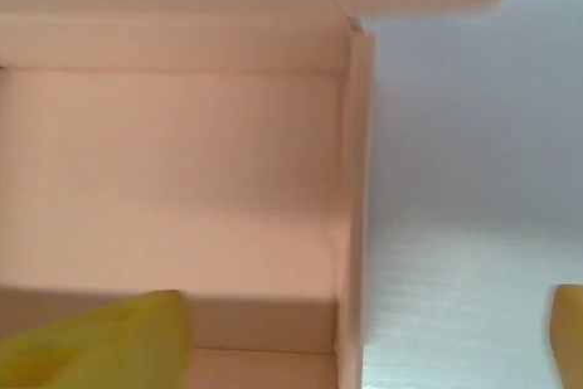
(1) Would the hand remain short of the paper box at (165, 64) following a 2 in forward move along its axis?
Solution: yes
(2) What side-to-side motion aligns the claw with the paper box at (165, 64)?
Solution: left 70 mm
